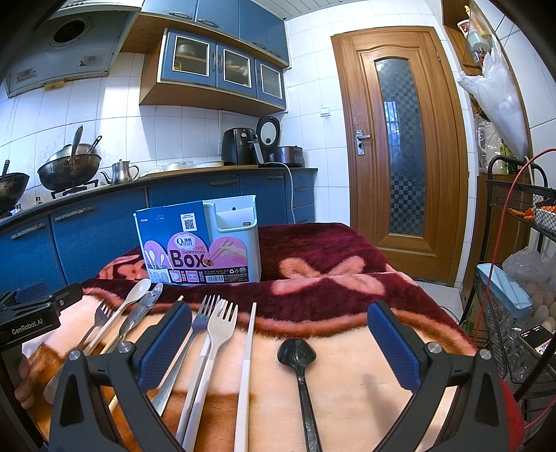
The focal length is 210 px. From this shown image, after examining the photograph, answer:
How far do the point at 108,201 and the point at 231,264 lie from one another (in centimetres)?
57.4

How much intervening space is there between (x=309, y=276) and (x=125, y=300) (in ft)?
0.900

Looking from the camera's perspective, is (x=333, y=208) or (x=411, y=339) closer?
(x=411, y=339)

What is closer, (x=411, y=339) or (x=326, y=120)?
(x=411, y=339)

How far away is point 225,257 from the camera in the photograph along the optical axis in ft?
0.910

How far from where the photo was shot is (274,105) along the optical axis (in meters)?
1.403

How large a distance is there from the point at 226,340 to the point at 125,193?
667 mm

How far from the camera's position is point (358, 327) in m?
0.176

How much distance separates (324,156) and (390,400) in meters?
1.600

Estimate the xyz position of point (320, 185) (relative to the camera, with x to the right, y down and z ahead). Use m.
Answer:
(0.320, -0.430, 1.578)

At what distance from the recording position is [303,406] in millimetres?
101

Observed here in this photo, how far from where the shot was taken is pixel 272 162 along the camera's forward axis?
4.753 feet

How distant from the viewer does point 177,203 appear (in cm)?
75.0

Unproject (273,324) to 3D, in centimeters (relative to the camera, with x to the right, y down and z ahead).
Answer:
(-0.5, 8.0, 19.6)

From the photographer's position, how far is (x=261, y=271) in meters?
0.343

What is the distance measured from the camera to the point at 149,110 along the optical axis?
94.7 centimetres

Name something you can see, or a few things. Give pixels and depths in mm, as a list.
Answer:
- metal knife (139, 315): 201 mm
- white plastic fork (220, 330): 180 mm
- white long-handled spoon (118, 313): 196 mm
- white chopstick (245, 376): 132 mm
- black plastic spoon (301, 376): 127 mm
- metal fork (200, 324): 195 mm

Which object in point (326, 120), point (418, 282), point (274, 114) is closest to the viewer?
point (418, 282)
